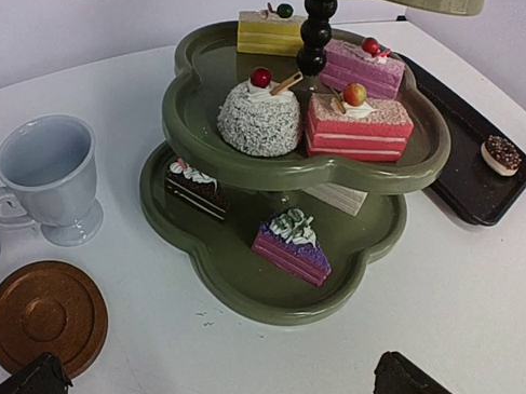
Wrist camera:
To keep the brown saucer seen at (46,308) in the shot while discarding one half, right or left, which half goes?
right
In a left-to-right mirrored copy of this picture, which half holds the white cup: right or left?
right
